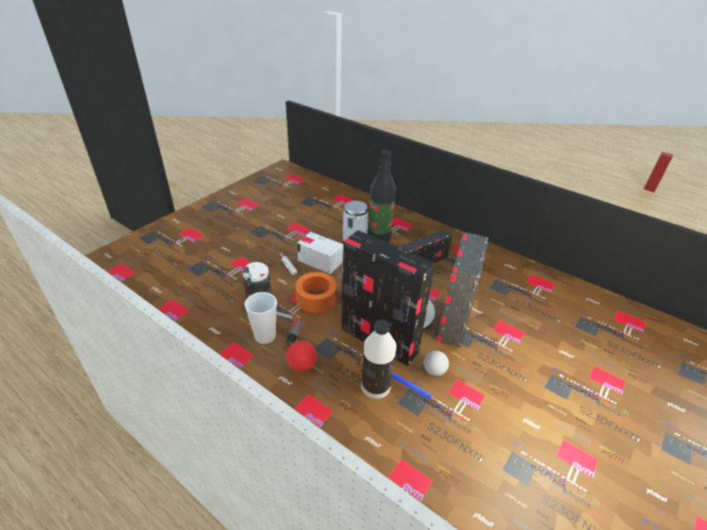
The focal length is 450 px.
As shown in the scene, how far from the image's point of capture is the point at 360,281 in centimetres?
102.7

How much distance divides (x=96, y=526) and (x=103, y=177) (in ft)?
5.76

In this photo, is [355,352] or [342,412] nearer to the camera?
[342,412]

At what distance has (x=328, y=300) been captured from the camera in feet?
3.95

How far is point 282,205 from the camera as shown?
5.335 ft

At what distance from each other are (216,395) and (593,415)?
797 mm

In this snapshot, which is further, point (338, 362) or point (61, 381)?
point (61, 381)

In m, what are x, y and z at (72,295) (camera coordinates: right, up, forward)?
(-0.690, -0.075, 1.117)

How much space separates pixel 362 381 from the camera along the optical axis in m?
1.01

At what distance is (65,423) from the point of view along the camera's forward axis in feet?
5.44

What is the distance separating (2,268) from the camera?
2.31 m

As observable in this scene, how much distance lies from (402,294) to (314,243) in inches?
17.80

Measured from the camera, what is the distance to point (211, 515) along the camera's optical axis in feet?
4.69

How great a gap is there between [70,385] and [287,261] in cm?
112.2

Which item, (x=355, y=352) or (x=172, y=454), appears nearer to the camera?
(x=355, y=352)

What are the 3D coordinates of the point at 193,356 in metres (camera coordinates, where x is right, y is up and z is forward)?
(-0.277, -0.159, 0.790)

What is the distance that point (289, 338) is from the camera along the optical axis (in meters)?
1.11

